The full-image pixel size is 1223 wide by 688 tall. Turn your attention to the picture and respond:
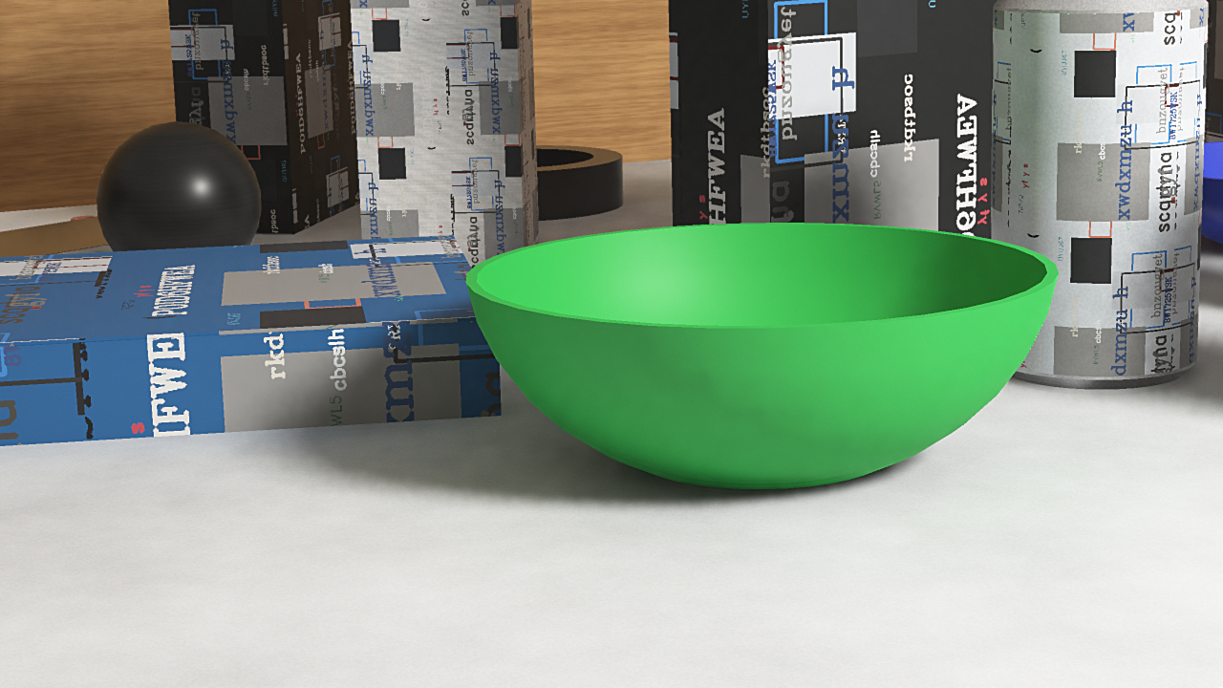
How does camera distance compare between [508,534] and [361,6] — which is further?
[361,6]

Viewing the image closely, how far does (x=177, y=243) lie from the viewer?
88.0cm

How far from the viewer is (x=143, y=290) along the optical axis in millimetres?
729

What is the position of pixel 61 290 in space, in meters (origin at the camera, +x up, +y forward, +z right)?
(0.018, 0.733, -0.183)

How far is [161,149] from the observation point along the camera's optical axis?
0.881 metres

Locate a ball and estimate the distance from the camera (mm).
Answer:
[178,191], 876 mm

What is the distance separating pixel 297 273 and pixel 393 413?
0.101m

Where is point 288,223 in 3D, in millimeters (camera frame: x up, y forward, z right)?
(57, 1032, -151)

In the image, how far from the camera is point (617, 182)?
108.7 cm

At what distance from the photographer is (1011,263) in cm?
63.6

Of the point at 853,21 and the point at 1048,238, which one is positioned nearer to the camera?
the point at 1048,238

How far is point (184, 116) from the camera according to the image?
1.031 metres

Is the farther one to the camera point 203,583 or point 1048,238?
point 1048,238

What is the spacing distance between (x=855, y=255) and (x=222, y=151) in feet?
1.042

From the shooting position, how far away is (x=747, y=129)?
2.608 feet

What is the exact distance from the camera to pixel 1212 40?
1088 mm

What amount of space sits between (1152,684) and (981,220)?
0.426 metres

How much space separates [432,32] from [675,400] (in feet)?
1.315
